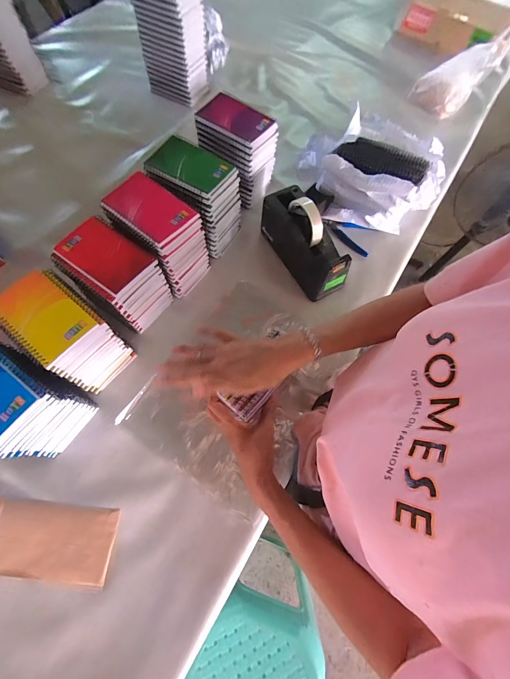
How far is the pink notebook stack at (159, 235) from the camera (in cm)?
51.9
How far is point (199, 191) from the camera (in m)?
0.513
